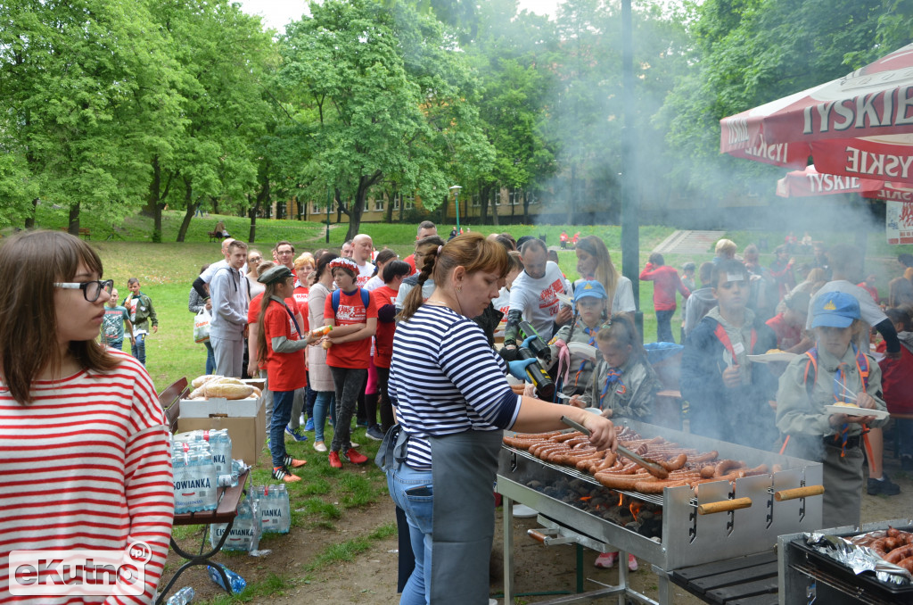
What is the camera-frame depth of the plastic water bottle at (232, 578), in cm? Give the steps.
Edge pixels: (207, 567), (244, 590)
Real span parallel to the image plane: about 30.2 cm
Apparent span = sqrt((244 - 207)^2 + (590 - 567)^2) = 44 px
Focal length: about 650 px
Depth = focal length * real span / apparent span = 650 * 30.2 / 44 = 446.1 cm
